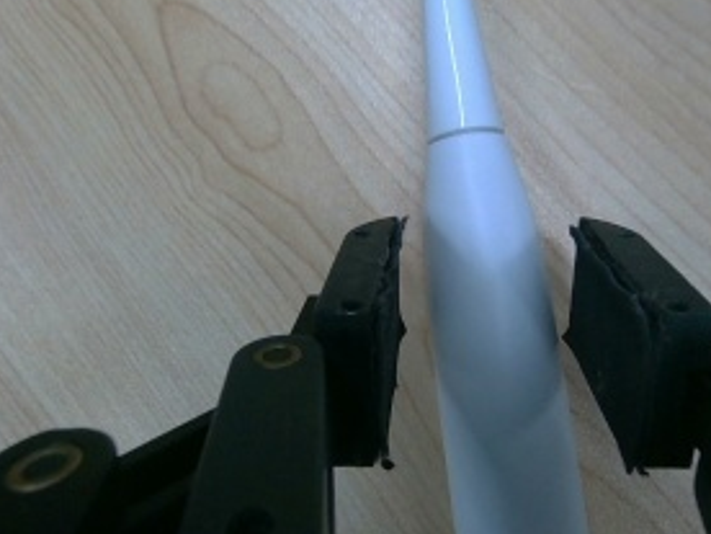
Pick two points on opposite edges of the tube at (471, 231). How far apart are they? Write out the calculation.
True size ≈ 1.7 cm
Edge pixels: (429, 238), (531, 222)
Apparent size = sqrt((531 - 429)^2 + (238 - 222)^2) = 103 px
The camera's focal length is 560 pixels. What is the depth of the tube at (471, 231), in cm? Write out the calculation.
Depth = focal length * true size / apparent size = 560 * 1.7 / 103 = 9.2 cm
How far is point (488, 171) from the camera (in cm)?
9.3
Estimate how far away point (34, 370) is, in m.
0.12
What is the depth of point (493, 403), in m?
0.09
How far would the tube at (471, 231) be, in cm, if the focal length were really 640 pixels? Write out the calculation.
Depth = focal length * true size / apparent size = 640 * 1.7 / 103 = 10.6 cm
